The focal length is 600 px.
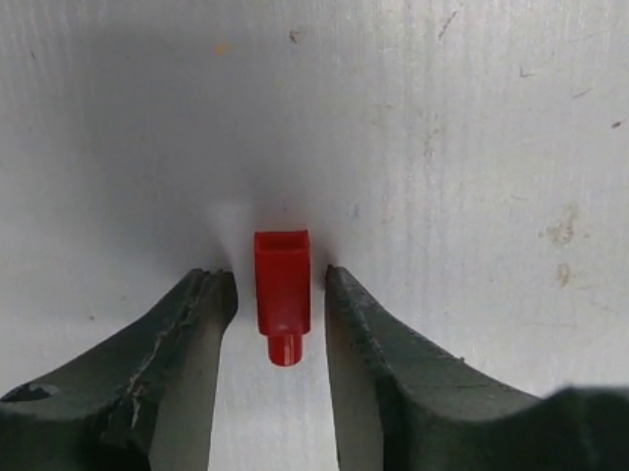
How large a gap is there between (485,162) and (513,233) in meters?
0.021

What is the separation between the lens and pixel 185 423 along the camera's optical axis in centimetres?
8.4

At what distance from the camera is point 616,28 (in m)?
0.130

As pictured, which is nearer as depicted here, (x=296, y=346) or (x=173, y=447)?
(x=173, y=447)

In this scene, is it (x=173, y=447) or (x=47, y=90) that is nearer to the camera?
(x=173, y=447)

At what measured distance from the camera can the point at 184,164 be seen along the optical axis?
0.136 m

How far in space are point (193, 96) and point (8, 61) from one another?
0.134ft

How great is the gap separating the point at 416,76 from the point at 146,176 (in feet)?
0.216

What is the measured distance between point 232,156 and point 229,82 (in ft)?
0.057

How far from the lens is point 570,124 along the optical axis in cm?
13.9

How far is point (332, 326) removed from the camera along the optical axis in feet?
0.357

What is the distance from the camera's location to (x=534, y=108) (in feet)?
0.449

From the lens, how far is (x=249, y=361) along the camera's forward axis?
0.534 ft

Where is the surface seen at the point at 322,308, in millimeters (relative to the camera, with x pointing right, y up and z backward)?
(2, -19, -157)

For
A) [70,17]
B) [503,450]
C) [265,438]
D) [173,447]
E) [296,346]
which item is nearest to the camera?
[503,450]

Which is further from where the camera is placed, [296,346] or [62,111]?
[296,346]

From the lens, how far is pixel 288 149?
0.137 m

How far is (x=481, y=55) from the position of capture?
130 mm

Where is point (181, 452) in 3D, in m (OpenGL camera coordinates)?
(-0.018, -0.029, -0.080)

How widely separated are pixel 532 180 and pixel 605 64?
3.0 cm

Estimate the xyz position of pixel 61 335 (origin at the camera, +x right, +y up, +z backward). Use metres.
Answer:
(-0.068, -0.027, -0.155)

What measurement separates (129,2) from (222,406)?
110 millimetres

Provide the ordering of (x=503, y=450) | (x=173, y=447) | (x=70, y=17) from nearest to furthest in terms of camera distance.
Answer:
(x=503, y=450), (x=173, y=447), (x=70, y=17)
